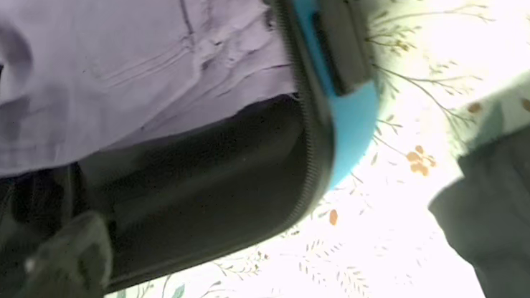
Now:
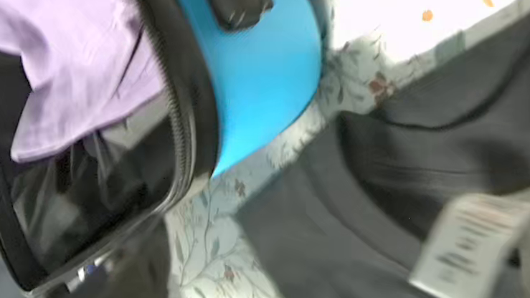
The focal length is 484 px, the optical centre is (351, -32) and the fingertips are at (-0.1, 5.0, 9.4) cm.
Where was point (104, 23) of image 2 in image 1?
[157, 57]
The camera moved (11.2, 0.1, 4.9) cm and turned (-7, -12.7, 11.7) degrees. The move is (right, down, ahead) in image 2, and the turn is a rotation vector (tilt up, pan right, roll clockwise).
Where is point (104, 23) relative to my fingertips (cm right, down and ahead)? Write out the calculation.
In image 1: (157, 57)
Lens distortion: small
With the camera's turn undone = (157, 57) rotated by (7, 12.7, -11.7) degrees = (289, 18)
Shift in x = 289 - 104 = 185 px
Pixels from centre = 289 - 351 = -62 px
Depth = (focal length * move right - pixels from centre * move ahead) / shift = (484 * 11.2 - (-62) * 4.9) / 185 = (5420.8 - (-303.8)) / 185 = 5724.6 / 185 = 30.9 cm
Right of the camera ≈ -15.8 cm
Down from the camera ≈ 3.3 cm
Offset = (right, down, depth) - fingertips = (-15.8, 3.3, 30.9) - (-0.1, 5.0, 9.4) = (-15.7, -1.7, 21.5) cm
Between the fingers? no
